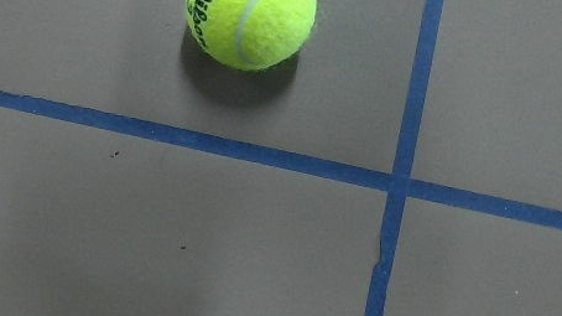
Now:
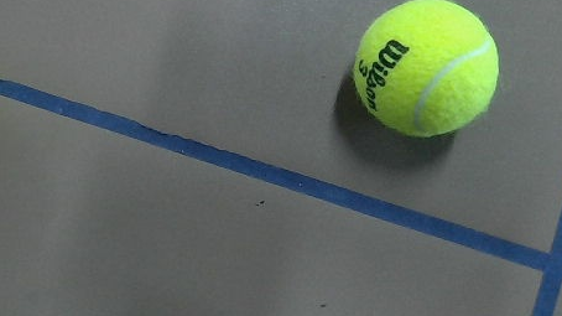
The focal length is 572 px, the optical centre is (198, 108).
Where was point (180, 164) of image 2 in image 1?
[32, 124]
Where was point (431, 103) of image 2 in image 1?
[248, 32]
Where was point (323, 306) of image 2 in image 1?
[183, 248]
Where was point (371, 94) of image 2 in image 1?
[199, 31]
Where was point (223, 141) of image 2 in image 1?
[73, 97]
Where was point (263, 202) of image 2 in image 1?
[117, 153]
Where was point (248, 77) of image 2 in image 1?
[93, 31]
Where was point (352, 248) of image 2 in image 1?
[206, 189]
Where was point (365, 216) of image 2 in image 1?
[217, 156]
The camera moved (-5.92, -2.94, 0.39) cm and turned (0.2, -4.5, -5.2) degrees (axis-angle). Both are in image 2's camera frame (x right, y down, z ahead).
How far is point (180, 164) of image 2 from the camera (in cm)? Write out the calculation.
In image 1: (32, 124)
Lens distortion: small
Without the rotation = (32, 124) rotated by (-0.2, 4.5, 5.2) degrees = (79, 113)
Parallax in x = 79 − 180 = -101 px
Pixels from centre = 79 − 198 = -119 px
Depth = (focal length × move right − pixels from centre × move ahead) ÷ parallax = (572 × (-5.92) − (-119) × 0.39) ÷ (-101) = (-3386.24 − (-46.41)) ÷ (-101) = -3339.83 ÷ (-101) = 33.1 cm
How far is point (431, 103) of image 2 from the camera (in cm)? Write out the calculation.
In image 1: (248, 32)
Lens distortion: small
Without the rotation = (248, 32) rotated by (-0.2, 4.5, 5.2) degrees = (300, 40)
Parallax in x = 300 − 431 = -131 px
Pixels from centre = 300 − 198 = 102 px
Depth = (focal length × move right − pixels from centre × move ahead) ÷ parallax = (572 × (-5.92) − 102 × 0.39) ÷ (-131) = (-3386.24 − 39.78) ÷ (-131) = -3426.02 ÷ (-131) = 26.2 cm
